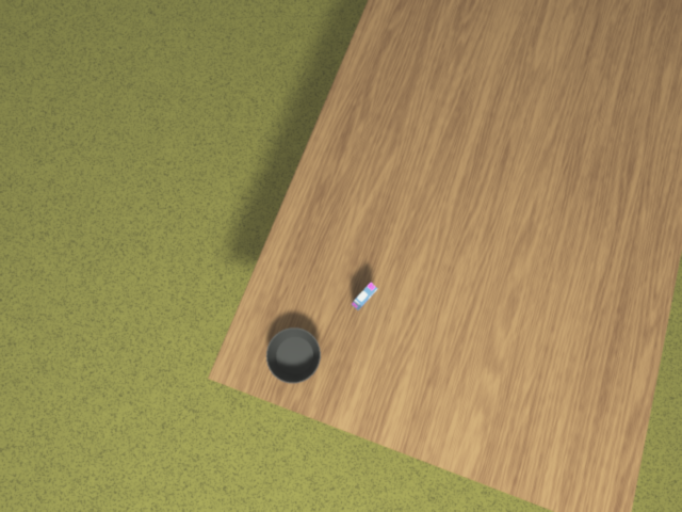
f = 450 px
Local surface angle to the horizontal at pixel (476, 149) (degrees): 0
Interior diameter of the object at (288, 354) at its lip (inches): 3.8
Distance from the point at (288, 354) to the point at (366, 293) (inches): 7.8
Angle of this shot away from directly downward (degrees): 13
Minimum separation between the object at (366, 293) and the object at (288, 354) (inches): 3.9
